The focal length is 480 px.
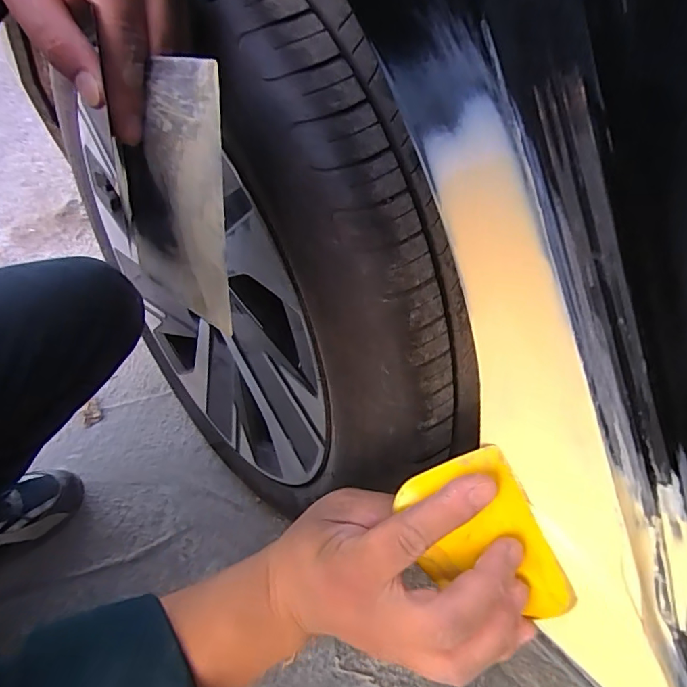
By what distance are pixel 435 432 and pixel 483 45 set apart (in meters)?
0.251

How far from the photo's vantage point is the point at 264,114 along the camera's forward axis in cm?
28.5

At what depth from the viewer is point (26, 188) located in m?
1.476

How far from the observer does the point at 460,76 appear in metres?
0.163

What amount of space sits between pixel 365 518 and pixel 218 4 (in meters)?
0.313

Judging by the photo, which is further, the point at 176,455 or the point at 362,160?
the point at 176,455

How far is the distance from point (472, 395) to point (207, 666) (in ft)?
0.784

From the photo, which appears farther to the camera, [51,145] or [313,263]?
[51,145]

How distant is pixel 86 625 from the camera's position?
0.300 metres

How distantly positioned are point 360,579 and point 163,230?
22.3 cm

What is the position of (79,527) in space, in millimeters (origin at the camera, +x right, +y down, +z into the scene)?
(-381, 266, 692)

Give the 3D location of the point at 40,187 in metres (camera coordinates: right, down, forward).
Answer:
(-0.938, -0.483, 1.485)

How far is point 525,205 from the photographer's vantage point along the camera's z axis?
16.9cm

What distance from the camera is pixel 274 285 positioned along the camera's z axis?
0.376 meters

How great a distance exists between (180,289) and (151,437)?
1.915 feet

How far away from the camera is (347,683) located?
1.850 feet

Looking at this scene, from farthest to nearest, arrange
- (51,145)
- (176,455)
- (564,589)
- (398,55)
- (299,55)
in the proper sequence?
(51,145) → (176,455) → (299,55) → (564,589) → (398,55)

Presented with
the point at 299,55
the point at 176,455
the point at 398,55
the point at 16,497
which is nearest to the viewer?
the point at 398,55

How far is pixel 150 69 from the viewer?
0.247 meters

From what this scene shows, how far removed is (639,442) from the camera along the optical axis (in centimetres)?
19.6

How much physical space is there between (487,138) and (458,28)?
35 millimetres

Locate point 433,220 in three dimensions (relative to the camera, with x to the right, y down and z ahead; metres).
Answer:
(0.056, -0.077, 0.298)
